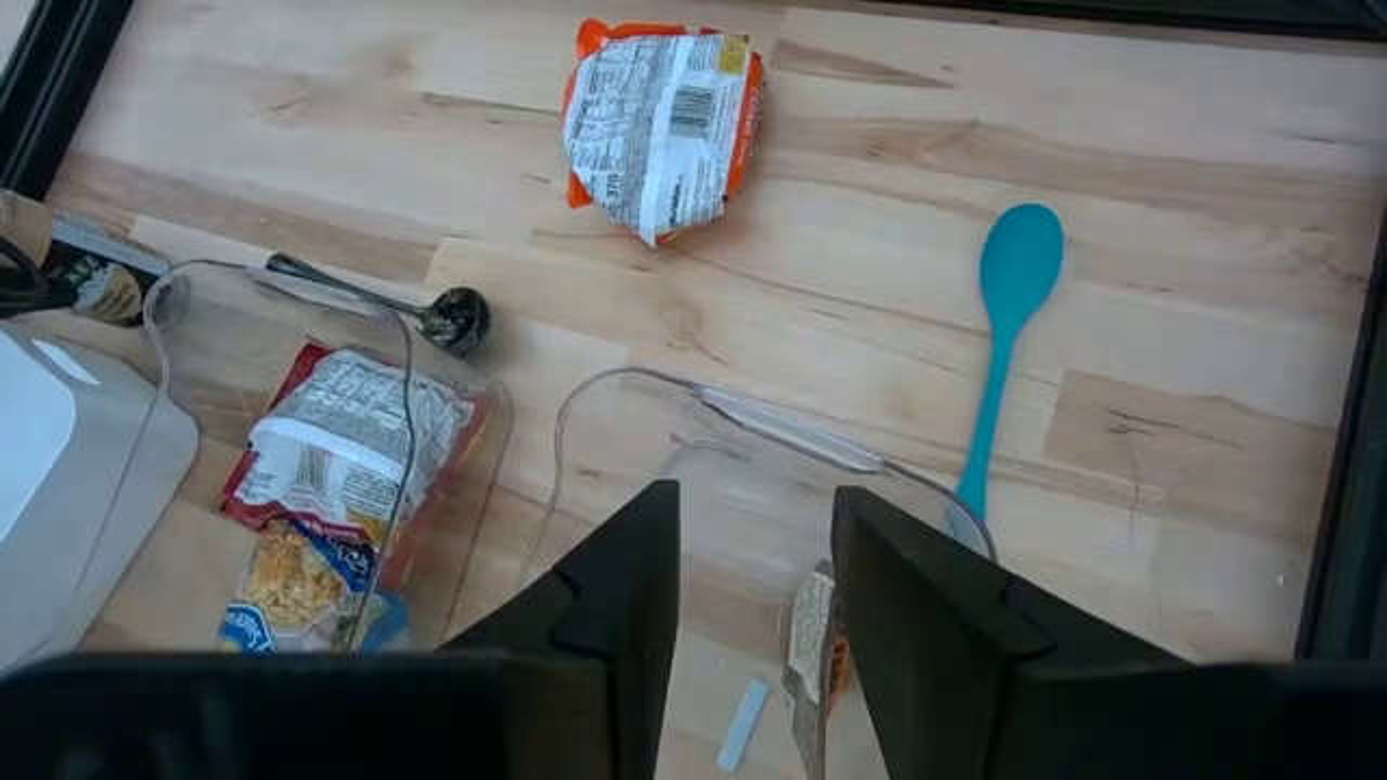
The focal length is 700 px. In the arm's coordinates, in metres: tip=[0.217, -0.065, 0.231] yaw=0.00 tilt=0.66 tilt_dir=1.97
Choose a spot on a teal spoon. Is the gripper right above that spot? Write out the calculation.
Teal spoon: pixel (1023, 250)
Going straight down, the gripper lands at: (864, 550)
Offset right in the image ≈ 0.084 m
Offset up in the image ≈ 0.140 m
Image right, in the arm's axes = (cos(yaw), sin(yaw)) = (cos(0.00), sin(0.00)) = (1.000, 0.000)
Image up, in the arm's axes = (-sin(yaw), cos(yaw)) = (0.000, 1.000)
Move = offset right · image right + offset up · image up = 0.084 · (1.000, 0.000) + 0.140 · (0.000, 1.000) = (0.084, 0.140) m
New position = tip + move = (0.217, -0.065) + (0.084, 0.140) = (0.301, 0.075) m
Length of the move = √(0.084² + 0.140²) = 0.163 m
Lined up (within 0.02 m)? 0.163 ≥ 0.02, so no
